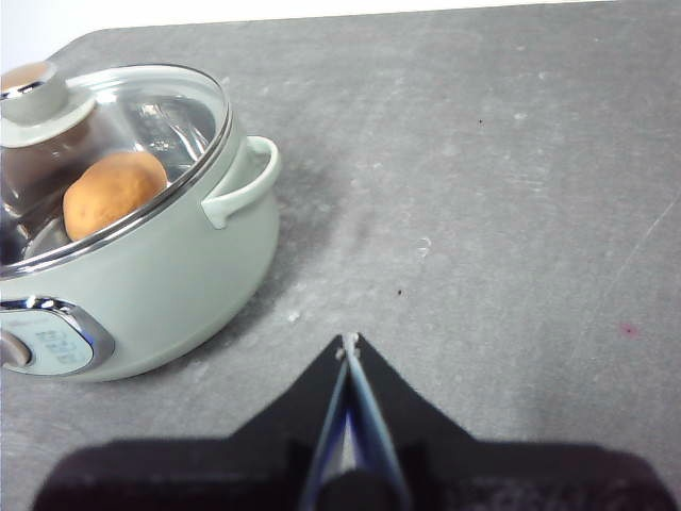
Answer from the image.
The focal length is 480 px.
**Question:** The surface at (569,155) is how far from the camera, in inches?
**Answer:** around 18 inches

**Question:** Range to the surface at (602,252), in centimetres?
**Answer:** around 37 centimetres

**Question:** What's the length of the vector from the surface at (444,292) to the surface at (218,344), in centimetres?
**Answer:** around 18 centimetres

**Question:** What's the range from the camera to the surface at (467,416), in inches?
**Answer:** around 12 inches

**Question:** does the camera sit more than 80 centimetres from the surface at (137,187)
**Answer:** no

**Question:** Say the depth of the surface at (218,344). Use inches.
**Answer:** around 15 inches

